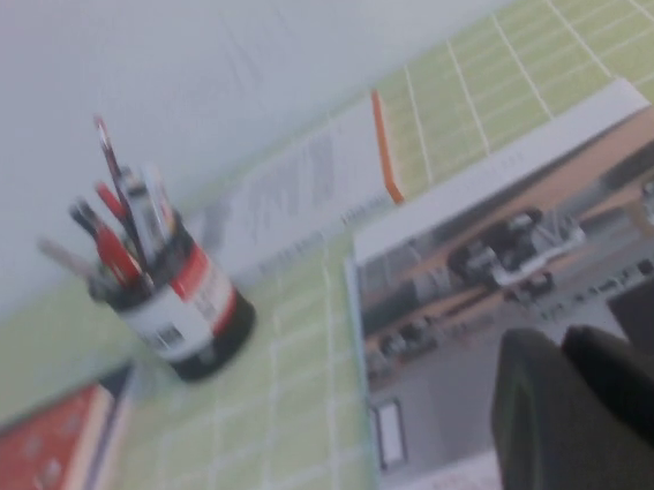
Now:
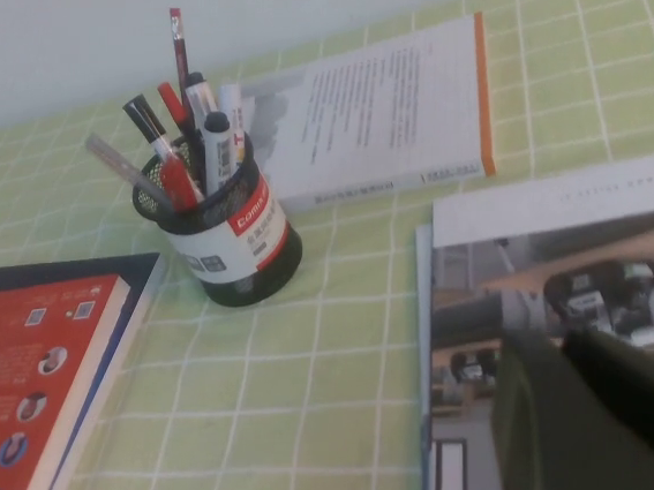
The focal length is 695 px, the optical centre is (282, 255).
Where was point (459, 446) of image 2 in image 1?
[393, 406]
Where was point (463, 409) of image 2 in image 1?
[393, 377]
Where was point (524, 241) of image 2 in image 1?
[427, 235]
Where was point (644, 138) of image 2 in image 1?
[515, 130]
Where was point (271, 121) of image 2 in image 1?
[220, 226]
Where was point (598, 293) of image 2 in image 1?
[489, 249]
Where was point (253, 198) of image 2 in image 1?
[191, 264]
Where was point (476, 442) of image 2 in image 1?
[407, 397]
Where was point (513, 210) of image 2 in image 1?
[416, 215]
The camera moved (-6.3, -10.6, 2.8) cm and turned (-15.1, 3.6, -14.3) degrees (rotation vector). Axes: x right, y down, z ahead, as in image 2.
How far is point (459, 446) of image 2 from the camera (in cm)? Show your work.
Same point in image 1: (393, 406)
Lens distortion: small
With the camera's turn undone = (393, 406) rotated by (15.1, -3.6, 14.3) degrees = (330, 238)
Disparity in y = 238 - 446 = -208 px
Pixels from centre = 238 - 255 = -17 px
Depth = (focal length · move down - pixels from centre · move ahead) / disparity = (695 · (-10.6) - (-17) · 2.8) / (-208) = (-7367 - (-47.6)) / (-208) = -7319.4 / (-208) = 35.2 cm
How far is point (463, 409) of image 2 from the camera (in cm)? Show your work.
Same point in image 1: (393, 377)
Lens distortion: small
With the camera's turn undone = (393, 377) rotated by (15.1, -3.6, 14.3) degrees = (337, 212)
Disparity in y = 212 - 409 = -197 px
Pixels from centre = 212 - 255 = -43 px
Depth = (focal length · move down - pixels from centre · move ahead) / disparity = (695 · (-10.6) - (-43) · 2.8) / (-197) = (-7367 - (-120.4)) / (-197) = -7246.6 / (-197) = 36.8 cm
